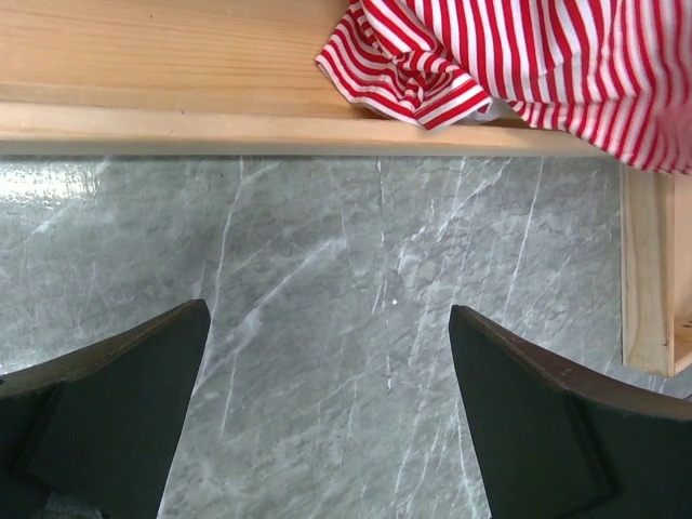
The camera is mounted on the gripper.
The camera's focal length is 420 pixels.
range to the spot at pixel [183, 227]: 10.4 in
distance camera to the spot at pixel [304, 145]: 9.8 in
farther one between the spot at pixel [300, 238] and the spot at pixel [388, 76]: the spot at pixel [300, 238]
the spot at pixel [316, 251] camera distance: 12.3 in
the spot at pixel [222, 461] depth value: 11.4 in
depth at the spot at pixel [385, 30]: 9.7 in
direct distance the spot at pixel [222, 461]–the spot at pixel [304, 145]: 8.6 in
